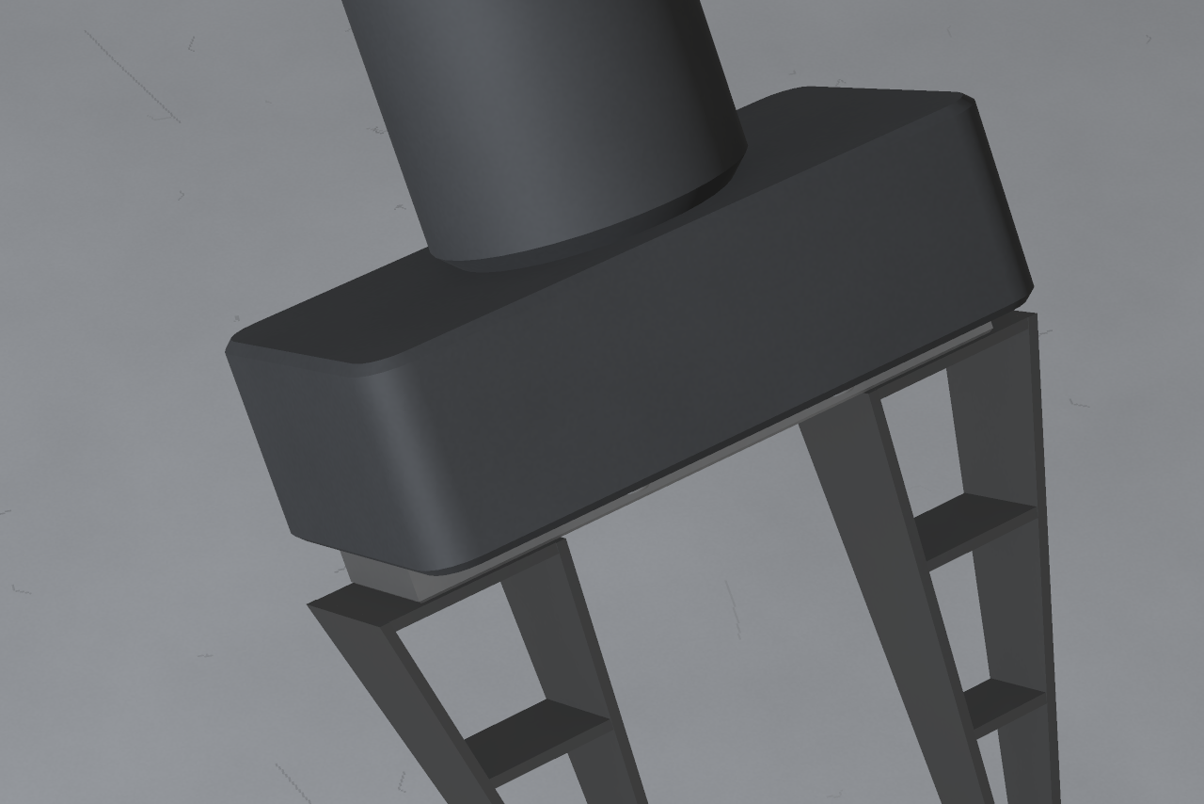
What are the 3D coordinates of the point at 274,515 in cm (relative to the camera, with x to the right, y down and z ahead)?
(-7.3, 2.5, 101.1)

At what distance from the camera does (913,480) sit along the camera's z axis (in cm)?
102.0

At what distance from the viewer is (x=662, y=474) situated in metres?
0.609

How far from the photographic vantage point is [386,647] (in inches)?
24.08

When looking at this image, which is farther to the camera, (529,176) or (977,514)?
(977,514)

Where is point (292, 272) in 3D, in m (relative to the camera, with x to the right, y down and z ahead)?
(-0.073, -0.031, 1.066)

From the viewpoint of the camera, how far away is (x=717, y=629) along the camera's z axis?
0.988 m

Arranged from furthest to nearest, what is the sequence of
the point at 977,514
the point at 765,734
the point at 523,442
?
the point at 765,734 → the point at 977,514 → the point at 523,442

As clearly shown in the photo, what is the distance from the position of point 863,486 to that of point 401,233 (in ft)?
1.428

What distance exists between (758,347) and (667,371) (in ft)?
0.046

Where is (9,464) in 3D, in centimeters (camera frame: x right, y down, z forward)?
(-13.4, 1.4, 102.1)

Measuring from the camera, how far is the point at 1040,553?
657mm

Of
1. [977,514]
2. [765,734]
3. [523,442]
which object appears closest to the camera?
[523,442]

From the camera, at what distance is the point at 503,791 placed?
3.134 ft

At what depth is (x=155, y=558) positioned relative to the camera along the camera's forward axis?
100.1 centimetres

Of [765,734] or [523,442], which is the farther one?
[765,734]

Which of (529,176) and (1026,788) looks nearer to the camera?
(529,176)

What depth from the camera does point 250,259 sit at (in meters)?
1.069

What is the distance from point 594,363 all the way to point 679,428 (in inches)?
0.62

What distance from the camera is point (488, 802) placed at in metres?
0.621

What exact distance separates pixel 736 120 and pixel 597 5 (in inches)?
1.27

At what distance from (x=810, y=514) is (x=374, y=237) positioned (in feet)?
0.442

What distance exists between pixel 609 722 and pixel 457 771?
2.2 centimetres
